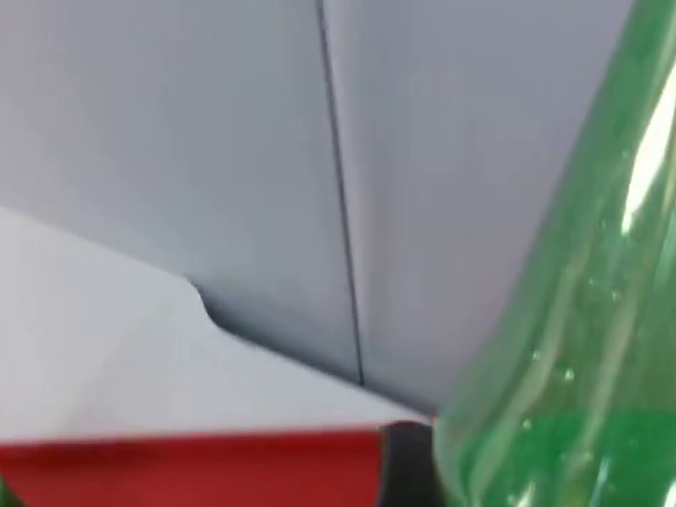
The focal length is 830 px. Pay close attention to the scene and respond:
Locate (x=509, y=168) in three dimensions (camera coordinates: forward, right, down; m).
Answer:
(0.370, 0.074, -0.037)

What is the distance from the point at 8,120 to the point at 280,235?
0.691ft

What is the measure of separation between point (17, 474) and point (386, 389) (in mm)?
239

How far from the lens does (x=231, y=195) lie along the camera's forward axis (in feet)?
1.62

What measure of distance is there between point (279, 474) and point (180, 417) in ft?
0.26

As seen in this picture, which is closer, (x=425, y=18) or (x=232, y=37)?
(x=425, y=18)

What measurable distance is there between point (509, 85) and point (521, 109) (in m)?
0.01

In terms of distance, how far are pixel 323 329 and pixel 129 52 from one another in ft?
0.74

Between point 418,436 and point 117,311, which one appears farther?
point 117,311

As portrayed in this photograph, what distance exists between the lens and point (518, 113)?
1.130 ft

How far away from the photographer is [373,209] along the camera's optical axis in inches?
17.29

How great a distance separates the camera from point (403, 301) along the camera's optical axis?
19.40 inches

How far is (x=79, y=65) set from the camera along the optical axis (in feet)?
1.54

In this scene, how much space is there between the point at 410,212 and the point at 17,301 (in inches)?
12.92

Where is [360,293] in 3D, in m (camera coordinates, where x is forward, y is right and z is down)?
(0.509, 0.014, 0.024)

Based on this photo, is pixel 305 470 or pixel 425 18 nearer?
pixel 425 18

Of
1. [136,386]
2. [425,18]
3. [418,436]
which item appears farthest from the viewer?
[136,386]

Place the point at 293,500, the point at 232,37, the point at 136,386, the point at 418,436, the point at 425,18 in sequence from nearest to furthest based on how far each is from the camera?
the point at 418,436 < the point at 425,18 < the point at 232,37 < the point at 293,500 < the point at 136,386

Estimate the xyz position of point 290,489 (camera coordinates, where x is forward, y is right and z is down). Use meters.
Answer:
(0.493, -0.028, 0.139)

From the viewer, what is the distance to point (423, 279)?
0.47 meters

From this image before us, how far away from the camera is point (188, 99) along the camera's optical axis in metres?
0.44

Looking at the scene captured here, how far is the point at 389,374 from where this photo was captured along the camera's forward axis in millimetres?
560

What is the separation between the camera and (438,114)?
1.199 ft
